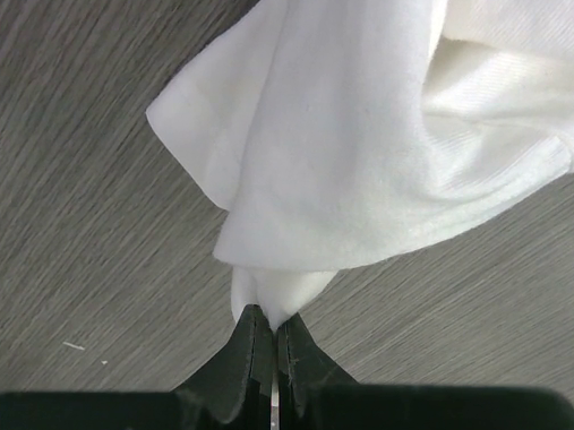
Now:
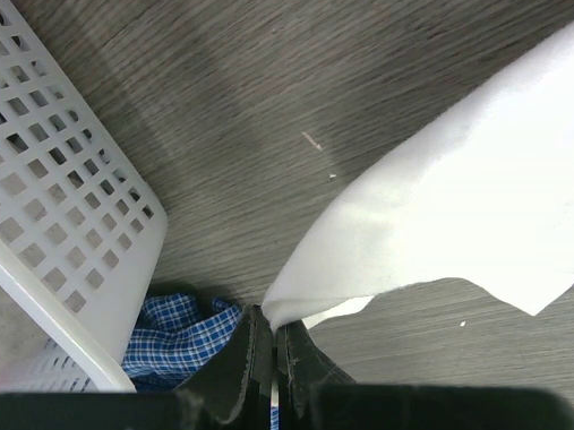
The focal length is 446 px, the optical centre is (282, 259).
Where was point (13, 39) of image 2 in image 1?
out of view
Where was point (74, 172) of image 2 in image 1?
out of view
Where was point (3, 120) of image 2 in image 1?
out of view
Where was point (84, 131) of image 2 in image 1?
out of view
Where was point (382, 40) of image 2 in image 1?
[72, 274]
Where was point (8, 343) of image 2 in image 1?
out of view
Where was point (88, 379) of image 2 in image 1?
out of view
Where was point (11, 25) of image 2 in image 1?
out of view
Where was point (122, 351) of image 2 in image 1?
out of view
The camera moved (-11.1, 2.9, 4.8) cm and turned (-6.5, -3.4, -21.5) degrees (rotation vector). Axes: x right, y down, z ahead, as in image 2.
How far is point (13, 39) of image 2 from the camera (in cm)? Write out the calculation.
Match in image 1: out of view, so can't triangulate
Estimated depth ≈ 17.6 cm
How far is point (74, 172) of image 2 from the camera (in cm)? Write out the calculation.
Match in image 1: out of view, so can't triangulate
Estimated depth ≈ 17.8 cm
